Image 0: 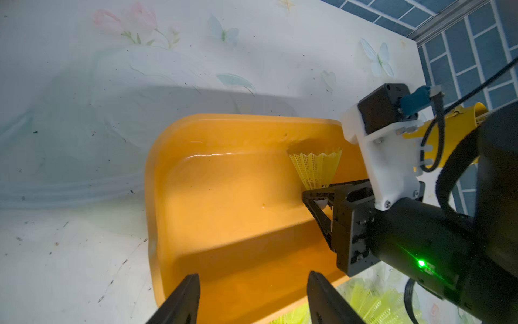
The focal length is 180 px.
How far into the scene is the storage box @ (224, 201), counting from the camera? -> 0.207 metres
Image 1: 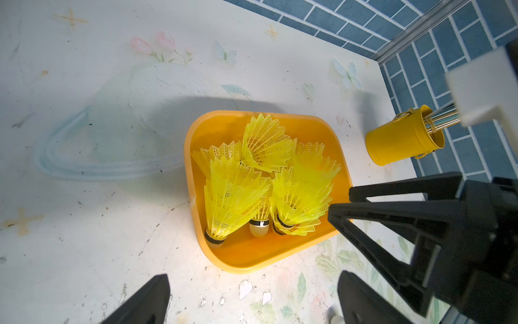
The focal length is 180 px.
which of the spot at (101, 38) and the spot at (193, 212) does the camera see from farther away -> the spot at (101, 38)
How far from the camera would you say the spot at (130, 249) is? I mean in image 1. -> 0.193 metres
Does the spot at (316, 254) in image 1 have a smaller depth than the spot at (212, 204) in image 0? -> no
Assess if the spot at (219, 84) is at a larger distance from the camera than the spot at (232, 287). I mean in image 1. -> yes
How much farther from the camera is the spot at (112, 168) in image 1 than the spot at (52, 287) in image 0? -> 0.057 metres
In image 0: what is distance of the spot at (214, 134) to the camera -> 0.178 metres
